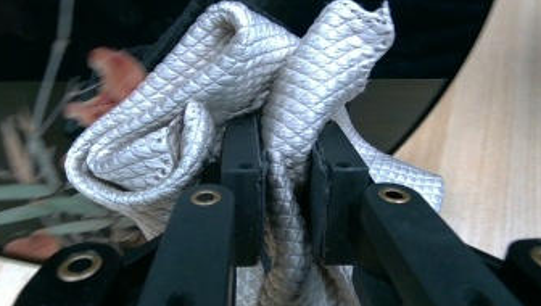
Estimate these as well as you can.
Q: Camera-to-surface at x=342, y=301 range?
(1) 6 cm (2) 9 cm
A: (2)
Q: How far is the surface at x=158, y=110 from me, looking through this camera?
(1) 9 cm (2) 5 cm
A: (1)
Q: How far into the scene is the cloth at x=268, y=97, counting from the camera?
(1) 2 cm (2) 10 cm (3) 3 cm (4) 6 cm
A: (2)
Q: What's nearer the camera in this picture, the surface at x=176, y=153 or the surface at x=519, y=57?
(1) the surface at x=519, y=57 (2) the surface at x=176, y=153
A: (2)
Q: What's the 3D distance the surface at x=342, y=301 to the cloth at x=268, y=97?
(1) 9 cm (2) 4 cm (3) 6 cm (4) 14 cm
A: (3)
